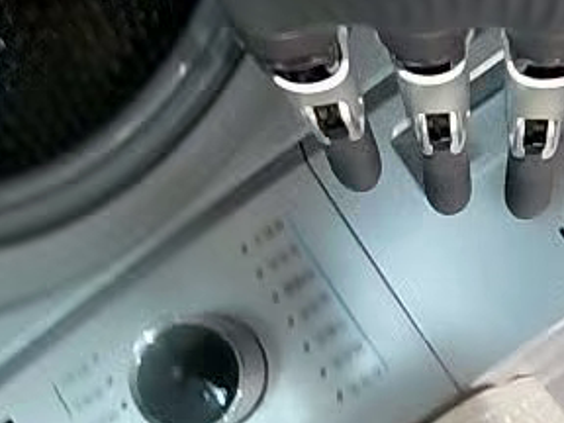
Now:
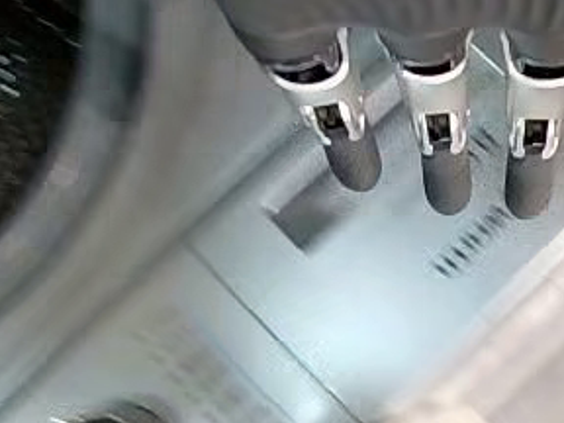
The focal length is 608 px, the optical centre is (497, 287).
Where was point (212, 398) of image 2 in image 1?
[309, 326]
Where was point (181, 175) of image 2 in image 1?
hidden
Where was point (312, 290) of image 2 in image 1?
[428, 230]
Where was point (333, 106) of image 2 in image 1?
on the gripper
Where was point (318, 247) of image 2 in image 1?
hidden
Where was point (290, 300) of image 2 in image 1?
[403, 237]
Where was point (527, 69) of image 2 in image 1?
on the gripper
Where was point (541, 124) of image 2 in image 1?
on the gripper
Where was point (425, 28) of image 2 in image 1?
on the gripper
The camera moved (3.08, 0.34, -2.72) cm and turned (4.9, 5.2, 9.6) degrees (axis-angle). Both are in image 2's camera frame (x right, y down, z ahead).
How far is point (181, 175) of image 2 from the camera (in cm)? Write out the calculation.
In image 1: hidden, so can't triangulate
Depth by eye ≈ 28.8 cm
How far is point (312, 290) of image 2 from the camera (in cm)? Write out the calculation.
In image 1: (428, 230)
Lens distortion: small
Corrected for the turn = (428, 230) rotated by (-4.9, -5.2, -9.6) degrees = (368, 299)
Shift in x = 368 - 312 = 56 px
Pixels from centre = 368 - 497 = -129 px
Depth = (focal length × move right - pixels from centre × move ahead) / shift = (608 × 3.08 - (-129) × (-2.72)) / 56 = (1872.64 - 350.88) / 56 = 1521.76 / 56 = 27.2 cm
